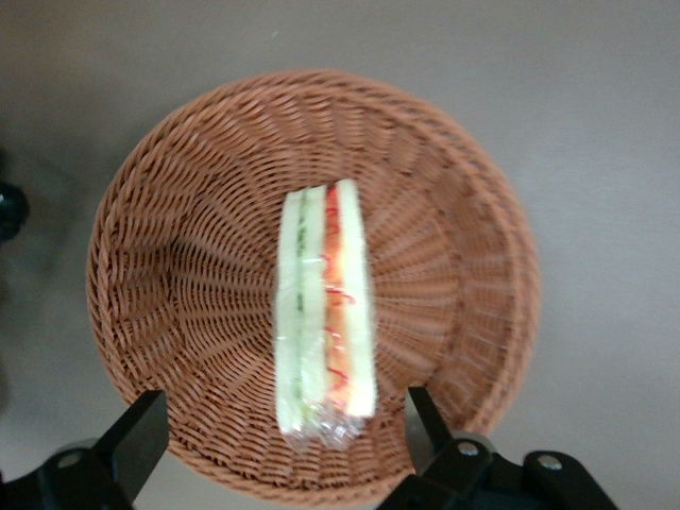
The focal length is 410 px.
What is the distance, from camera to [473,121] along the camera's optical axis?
28.8 cm

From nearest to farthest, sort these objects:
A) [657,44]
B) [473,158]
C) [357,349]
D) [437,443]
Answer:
[437,443] < [357,349] < [473,158] < [657,44]

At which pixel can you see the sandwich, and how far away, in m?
[324,319], 0.217 m

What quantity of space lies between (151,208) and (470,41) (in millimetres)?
243

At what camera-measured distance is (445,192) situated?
0.881 feet

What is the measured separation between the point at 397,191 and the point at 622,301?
18.7 centimetres

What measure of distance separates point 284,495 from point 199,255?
18.5 centimetres

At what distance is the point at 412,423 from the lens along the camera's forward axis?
142 millimetres

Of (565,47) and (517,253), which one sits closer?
(517,253)

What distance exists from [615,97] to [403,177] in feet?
0.509

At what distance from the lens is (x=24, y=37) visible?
29.8cm

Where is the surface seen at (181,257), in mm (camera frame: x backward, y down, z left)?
(-307, -2, 121)

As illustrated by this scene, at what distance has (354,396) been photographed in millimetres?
199

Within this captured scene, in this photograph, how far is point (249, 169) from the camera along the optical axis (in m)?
0.286

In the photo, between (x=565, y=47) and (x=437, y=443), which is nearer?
(x=437, y=443)

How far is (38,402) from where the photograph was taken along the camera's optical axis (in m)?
0.352

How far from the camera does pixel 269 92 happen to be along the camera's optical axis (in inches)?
9.45

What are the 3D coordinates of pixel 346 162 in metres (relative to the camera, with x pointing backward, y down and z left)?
(-0.281, -0.067, -0.003)
